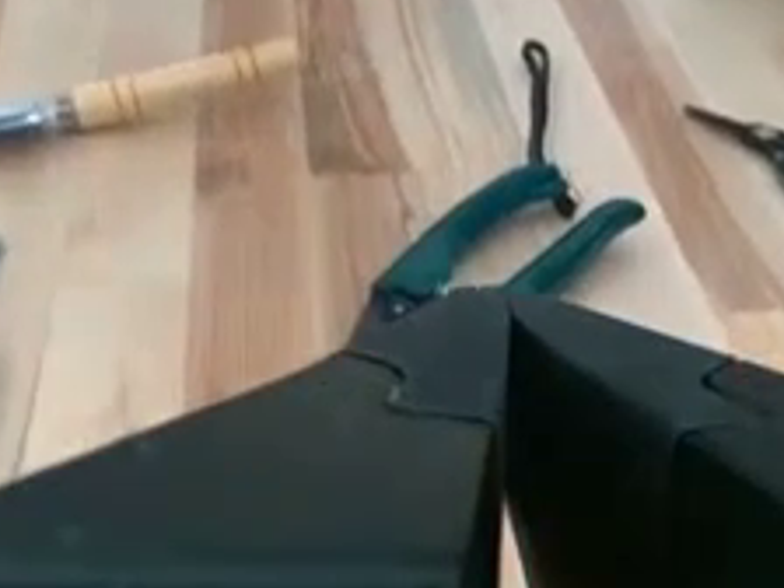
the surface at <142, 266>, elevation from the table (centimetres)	0.0
